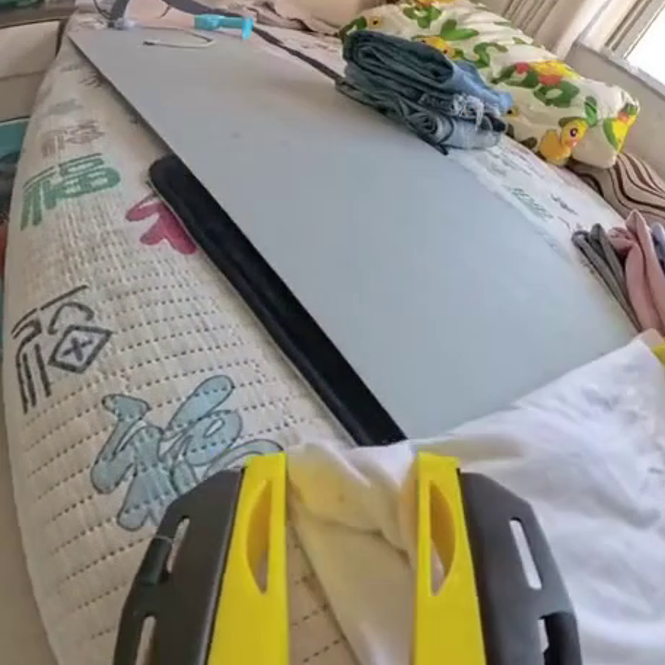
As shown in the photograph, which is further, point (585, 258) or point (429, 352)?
point (585, 258)

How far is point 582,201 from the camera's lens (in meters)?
1.09

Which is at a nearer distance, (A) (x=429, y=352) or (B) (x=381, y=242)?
(A) (x=429, y=352)

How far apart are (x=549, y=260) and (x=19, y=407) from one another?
63.2cm

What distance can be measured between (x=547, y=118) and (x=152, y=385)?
1.63 metres

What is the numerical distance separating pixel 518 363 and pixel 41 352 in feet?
1.18

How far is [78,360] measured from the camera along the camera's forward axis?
0.716 ft

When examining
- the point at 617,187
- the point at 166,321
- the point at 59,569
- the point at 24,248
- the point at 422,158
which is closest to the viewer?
the point at 59,569

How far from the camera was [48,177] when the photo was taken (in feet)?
1.20

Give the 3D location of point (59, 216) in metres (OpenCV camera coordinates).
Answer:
(-0.235, -0.115, 0.315)

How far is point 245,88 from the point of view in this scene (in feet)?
2.23

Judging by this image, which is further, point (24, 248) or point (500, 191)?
point (500, 191)

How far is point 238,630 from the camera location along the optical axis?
2.33 inches

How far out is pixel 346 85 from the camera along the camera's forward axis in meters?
0.86

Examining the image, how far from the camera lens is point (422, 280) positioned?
0.37m

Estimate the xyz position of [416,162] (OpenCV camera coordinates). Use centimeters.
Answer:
(12.8, -27.6, 63.5)

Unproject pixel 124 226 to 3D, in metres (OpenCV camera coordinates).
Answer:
(-0.167, -0.094, 0.314)

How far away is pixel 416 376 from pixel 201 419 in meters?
0.14

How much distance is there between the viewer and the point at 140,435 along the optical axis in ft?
0.62

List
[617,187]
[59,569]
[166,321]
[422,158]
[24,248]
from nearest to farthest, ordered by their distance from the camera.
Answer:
[59,569]
[166,321]
[24,248]
[422,158]
[617,187]

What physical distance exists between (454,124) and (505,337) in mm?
602

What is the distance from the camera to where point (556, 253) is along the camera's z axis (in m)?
0.62

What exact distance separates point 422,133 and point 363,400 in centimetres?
71.0
